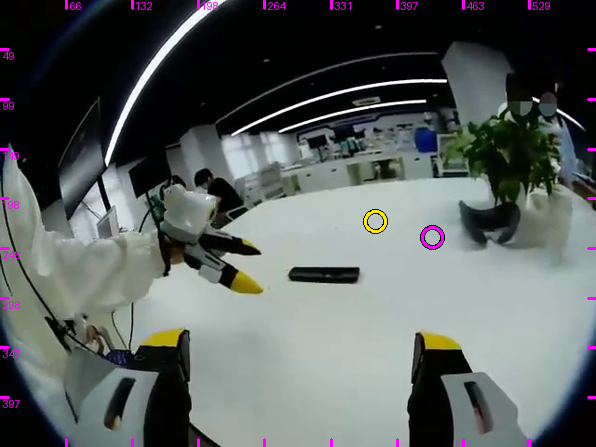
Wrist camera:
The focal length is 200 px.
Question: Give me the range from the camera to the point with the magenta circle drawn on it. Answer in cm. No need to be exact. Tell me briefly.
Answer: Somewhere near 39 centimeters.

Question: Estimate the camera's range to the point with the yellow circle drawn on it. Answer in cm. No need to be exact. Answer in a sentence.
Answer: That's 57 centimeters.

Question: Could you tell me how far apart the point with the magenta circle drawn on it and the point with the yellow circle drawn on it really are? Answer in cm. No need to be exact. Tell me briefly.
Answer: approx 20 centimeters

